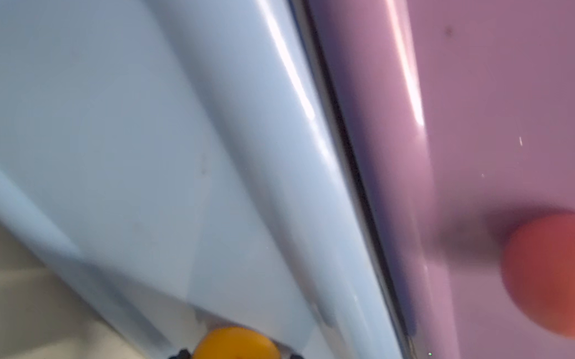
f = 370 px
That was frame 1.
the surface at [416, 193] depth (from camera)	0.082 metres
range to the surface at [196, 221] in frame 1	0.068 metres
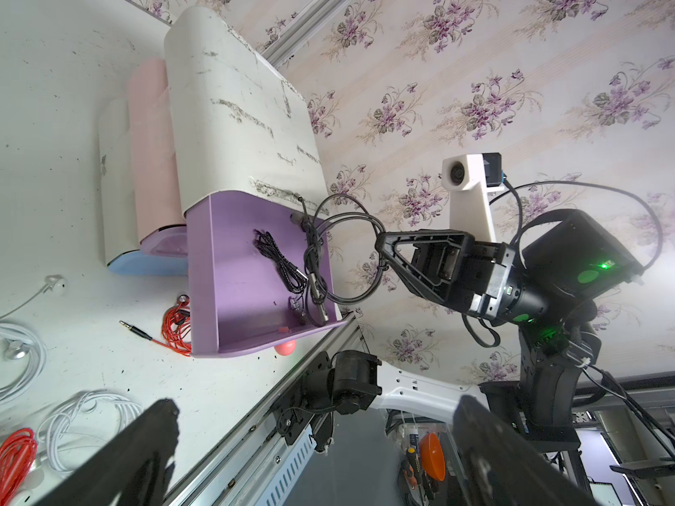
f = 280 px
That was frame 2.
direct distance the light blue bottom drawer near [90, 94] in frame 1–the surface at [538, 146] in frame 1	0.075 metres
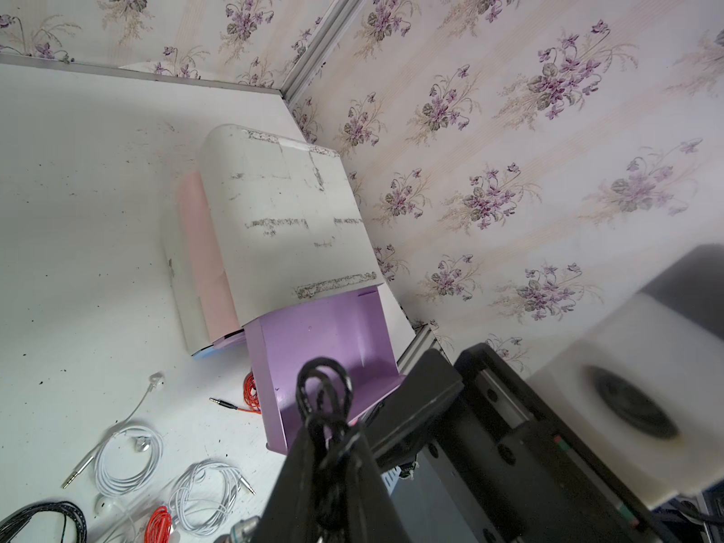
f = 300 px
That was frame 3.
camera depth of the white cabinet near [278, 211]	0.314 metres
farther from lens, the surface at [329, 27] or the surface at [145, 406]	the surface at [329, 27]
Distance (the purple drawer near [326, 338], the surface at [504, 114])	0.581 metres
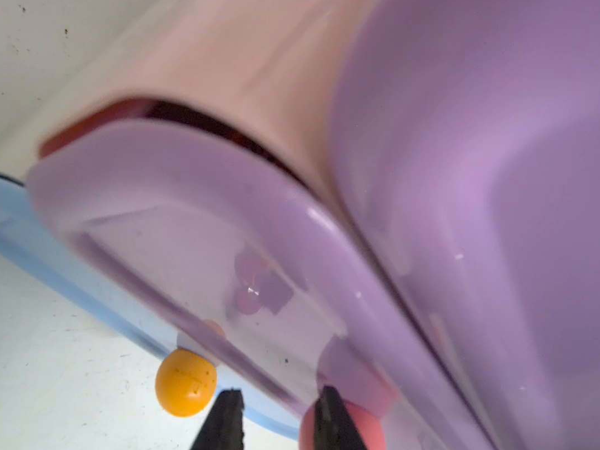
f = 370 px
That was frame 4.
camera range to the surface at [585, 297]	0.051 metres
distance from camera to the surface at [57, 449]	0.153 metres
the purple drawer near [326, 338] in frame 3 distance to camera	0.398 metres
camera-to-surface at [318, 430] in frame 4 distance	0.085 metres
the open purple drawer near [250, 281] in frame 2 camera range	0.315 metres
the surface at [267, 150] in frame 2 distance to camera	0.287 metres
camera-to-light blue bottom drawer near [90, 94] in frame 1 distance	0.049 metres
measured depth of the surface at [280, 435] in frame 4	0.260 metres
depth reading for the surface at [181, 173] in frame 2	0.249 metres
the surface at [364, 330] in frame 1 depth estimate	0.082 metres
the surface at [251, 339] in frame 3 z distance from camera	0.297 metres
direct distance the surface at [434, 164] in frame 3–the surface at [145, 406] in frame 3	0.721 metres
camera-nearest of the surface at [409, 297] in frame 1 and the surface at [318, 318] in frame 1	the surface at [318, 318] in frame 1
